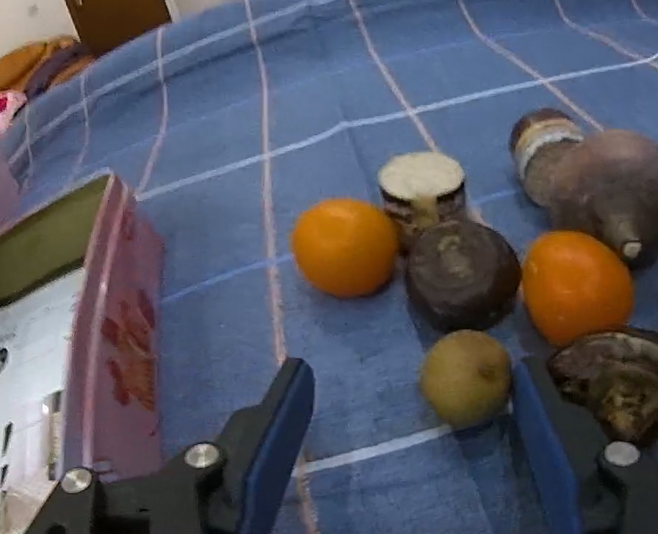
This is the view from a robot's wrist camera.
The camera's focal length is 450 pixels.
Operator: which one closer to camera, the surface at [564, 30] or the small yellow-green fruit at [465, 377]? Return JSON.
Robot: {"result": "small yellow-green fruit at [465, 377]"}
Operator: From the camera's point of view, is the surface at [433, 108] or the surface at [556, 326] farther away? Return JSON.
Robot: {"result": "surface at [433, 108]"}
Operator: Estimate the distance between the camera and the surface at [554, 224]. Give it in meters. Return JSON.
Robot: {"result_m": 0.143}
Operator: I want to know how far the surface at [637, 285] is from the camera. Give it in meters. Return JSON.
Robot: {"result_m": 0.132}
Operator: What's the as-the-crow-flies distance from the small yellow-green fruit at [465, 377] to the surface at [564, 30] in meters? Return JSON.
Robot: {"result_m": 0.330}
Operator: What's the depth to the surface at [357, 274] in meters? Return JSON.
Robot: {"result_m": 0.153}
